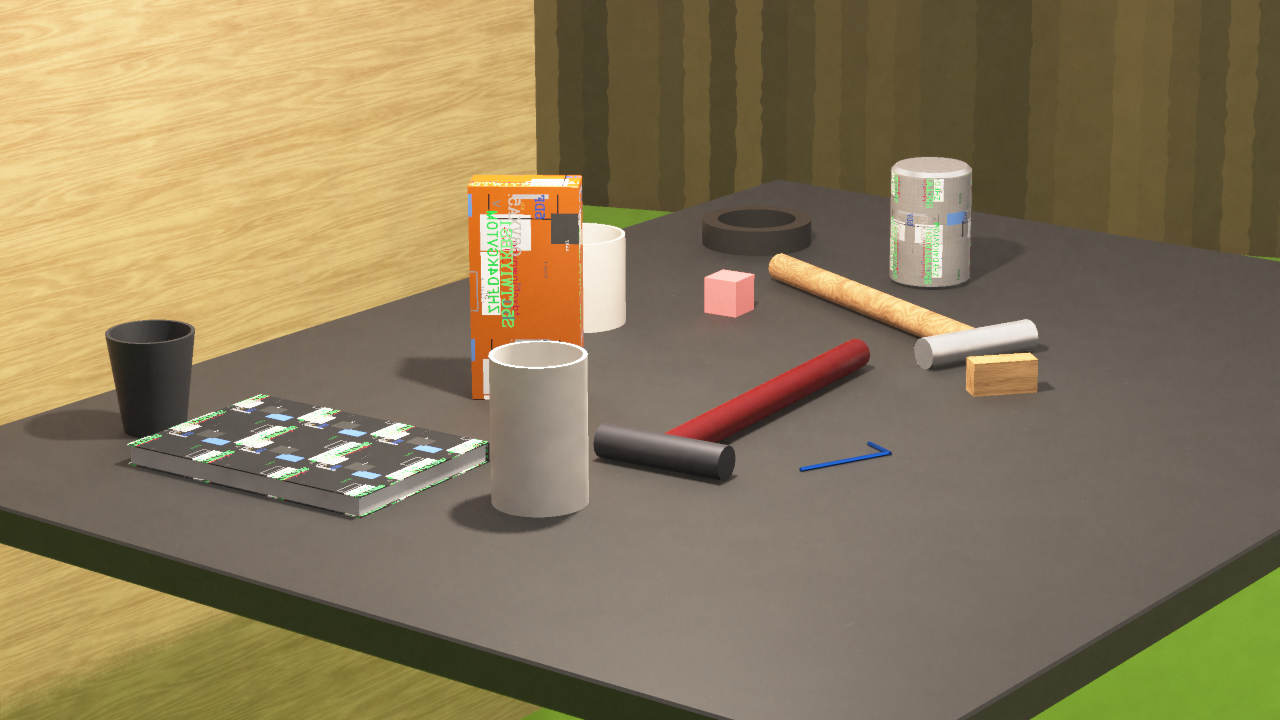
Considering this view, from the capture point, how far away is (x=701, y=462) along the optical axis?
2.315 m

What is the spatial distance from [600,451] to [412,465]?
0.492 ft

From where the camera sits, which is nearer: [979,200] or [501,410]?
[501,410]

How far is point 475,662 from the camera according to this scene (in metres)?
2.008

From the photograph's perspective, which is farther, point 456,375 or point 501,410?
point 456,375

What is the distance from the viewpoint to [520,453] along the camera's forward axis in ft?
7.326

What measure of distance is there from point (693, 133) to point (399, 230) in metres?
2.718

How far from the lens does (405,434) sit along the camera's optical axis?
2382 millimetres

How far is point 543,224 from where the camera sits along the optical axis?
8.129ft

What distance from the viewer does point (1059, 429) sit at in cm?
243.7

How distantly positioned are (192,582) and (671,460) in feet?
1.260

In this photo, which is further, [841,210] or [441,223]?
[441,223]

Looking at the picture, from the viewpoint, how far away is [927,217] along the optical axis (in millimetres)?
2820

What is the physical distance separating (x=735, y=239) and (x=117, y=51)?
617 mm

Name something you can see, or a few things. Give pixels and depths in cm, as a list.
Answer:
- hammer (726, 419): 240.2 cm
- cube (729, 293): 275.5 cm

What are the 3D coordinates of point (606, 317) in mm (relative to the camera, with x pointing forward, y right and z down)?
(2715, -29, -37)

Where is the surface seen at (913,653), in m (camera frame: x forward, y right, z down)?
(1.987, 0.175, 0.188)

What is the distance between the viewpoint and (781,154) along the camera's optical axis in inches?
234.49
